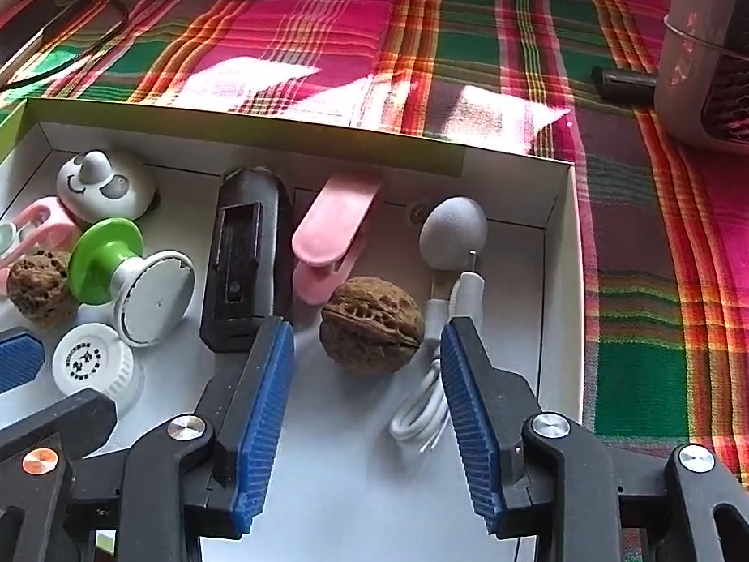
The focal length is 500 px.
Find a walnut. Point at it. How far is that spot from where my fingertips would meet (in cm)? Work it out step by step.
Where the fingertips would meet: pixel (366, 344), depth ~ 12.9 cm
Walnut: pixel (372, 323), depth ~ 13.4 cm
Forward = object depth - fingertip depth = 13.4 - 12.9 = 0.5 cm
Right of the fingertips ~ 0.2 cm
Down from the fingertips ~ -0.5 cm
Total distance = sqrt(forward**2 + right**2 + down**2) = sqrt(0.5**2 + 0.2**2 + (-0.5)**2) = 0.7 cm
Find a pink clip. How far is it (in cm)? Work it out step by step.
Position in the image: (331, 231)
Edges: (299, 296), (362, 176)
Size in the image = sqrt((362 - 299)**2 + (296 - 176)**2) = 136 px
Real size ~ 4.6 cm
Distance = focal length * real size / size in the image = 500 * 4.6 / 136 = 16.9 cm
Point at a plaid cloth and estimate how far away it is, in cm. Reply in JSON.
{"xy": [737, 327], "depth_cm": 14.9}
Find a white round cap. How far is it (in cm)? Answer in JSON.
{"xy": [92, 356], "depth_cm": 13.0}
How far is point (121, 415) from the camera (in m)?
0.14
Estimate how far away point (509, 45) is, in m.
0.28
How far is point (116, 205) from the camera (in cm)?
17.4
